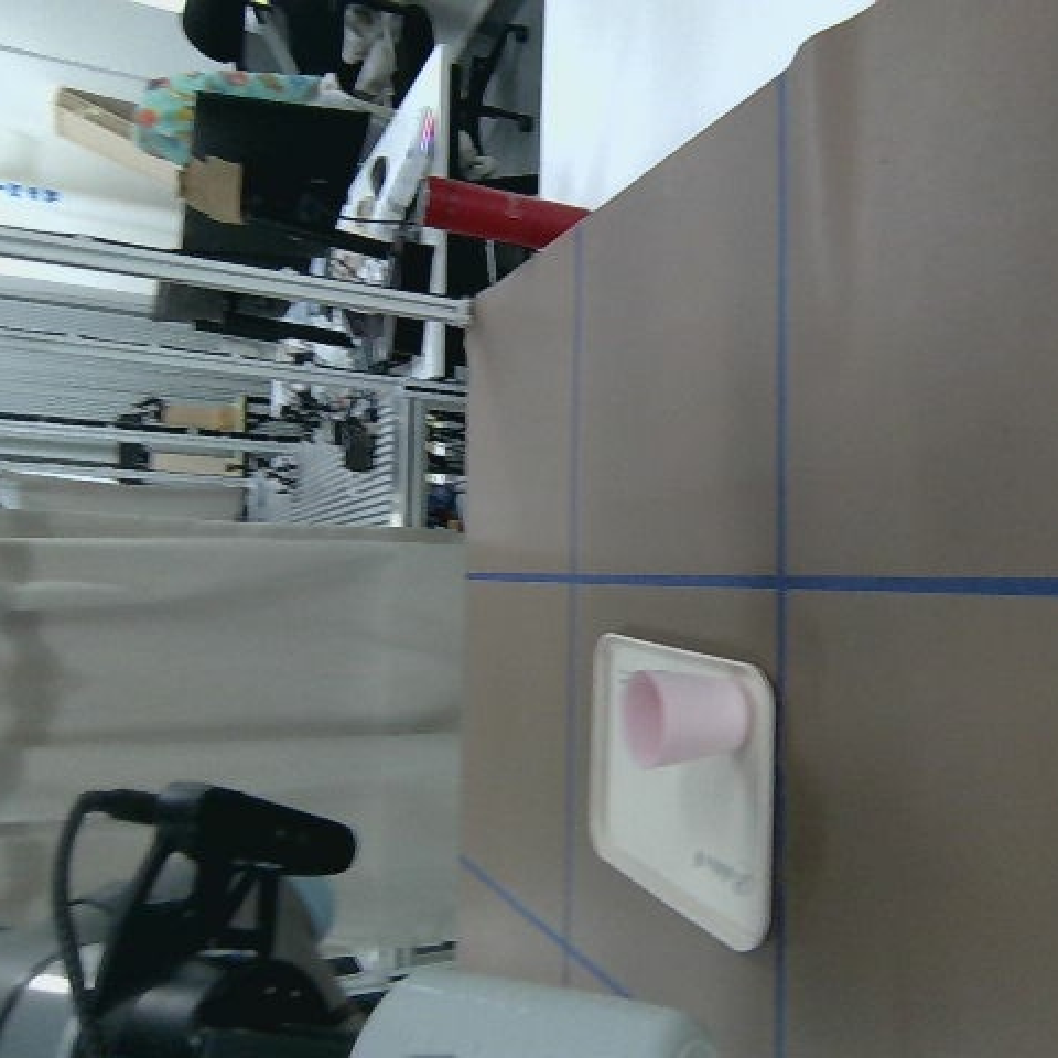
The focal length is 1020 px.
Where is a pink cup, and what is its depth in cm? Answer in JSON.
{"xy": [679, 715], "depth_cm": 75.6}
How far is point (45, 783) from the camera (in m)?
1.74
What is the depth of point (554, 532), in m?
1.19
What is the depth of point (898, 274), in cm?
67.0
